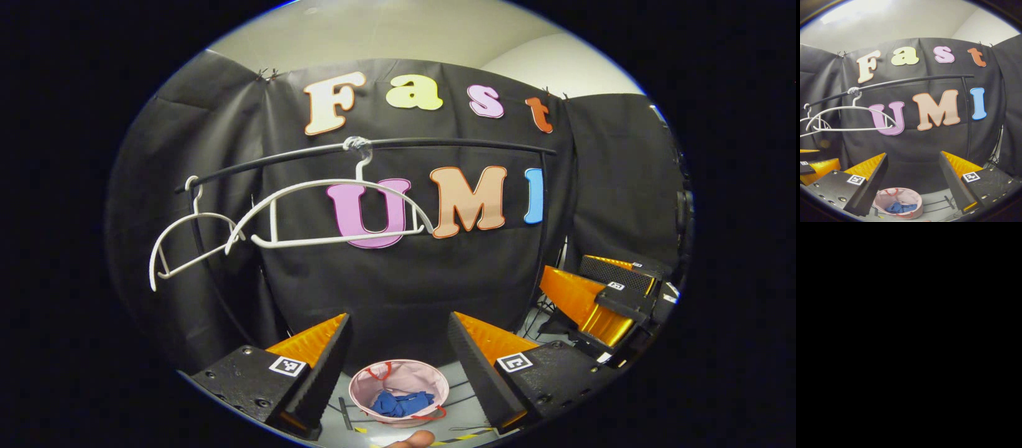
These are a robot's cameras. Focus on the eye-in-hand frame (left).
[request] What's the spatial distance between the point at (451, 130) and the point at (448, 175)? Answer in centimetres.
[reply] 20.0 centimetres
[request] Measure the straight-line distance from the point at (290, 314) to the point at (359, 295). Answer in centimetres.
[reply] 36.8 centimetres
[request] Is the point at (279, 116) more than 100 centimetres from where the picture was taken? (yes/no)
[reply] No
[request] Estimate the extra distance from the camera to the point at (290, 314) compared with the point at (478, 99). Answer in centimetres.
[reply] 10.2 centimetres
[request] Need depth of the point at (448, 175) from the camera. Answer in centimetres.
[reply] 66.9 centimetres
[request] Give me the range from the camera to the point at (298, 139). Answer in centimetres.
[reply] 61.3 centimetres
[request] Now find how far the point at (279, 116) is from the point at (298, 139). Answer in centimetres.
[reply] 19.0 centimetres
